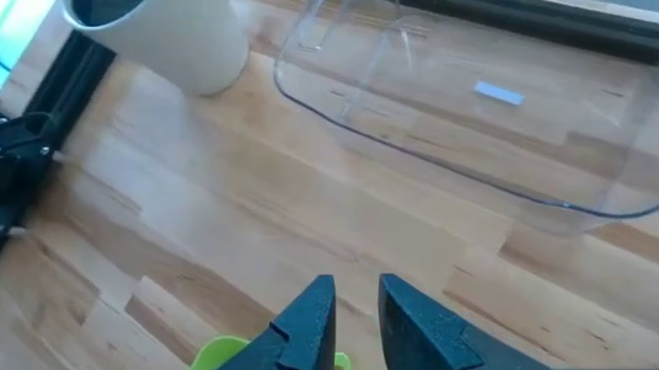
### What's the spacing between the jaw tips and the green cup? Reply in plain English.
10.3 in, roughly.

